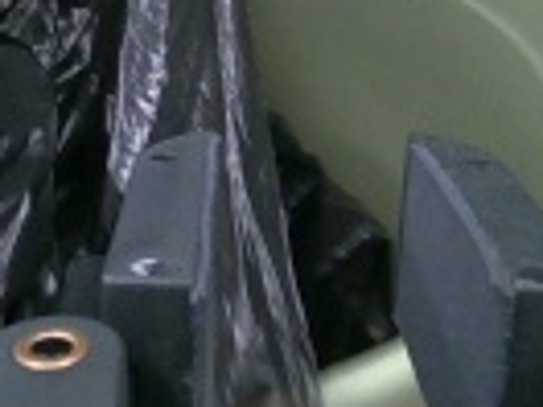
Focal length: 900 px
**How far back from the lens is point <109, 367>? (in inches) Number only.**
2.7

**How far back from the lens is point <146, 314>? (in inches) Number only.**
3.0

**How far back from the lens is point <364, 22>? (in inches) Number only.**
11.5

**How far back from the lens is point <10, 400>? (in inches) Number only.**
2.5

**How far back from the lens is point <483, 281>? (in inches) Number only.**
3.0

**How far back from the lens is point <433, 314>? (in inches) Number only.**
3.5

